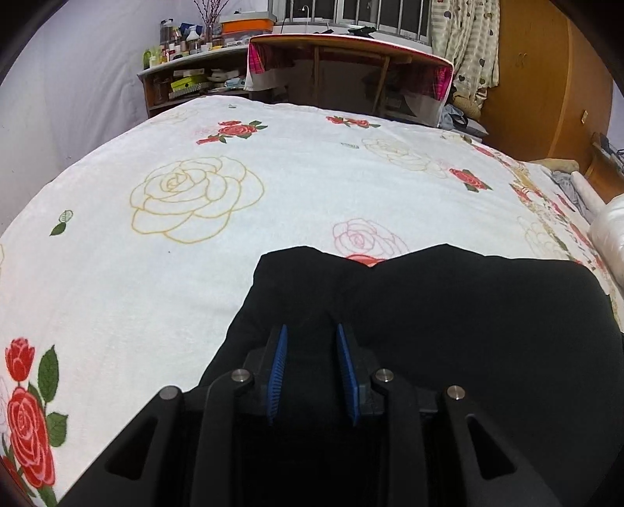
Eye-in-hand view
Do you have the bed in sight?
=> yes
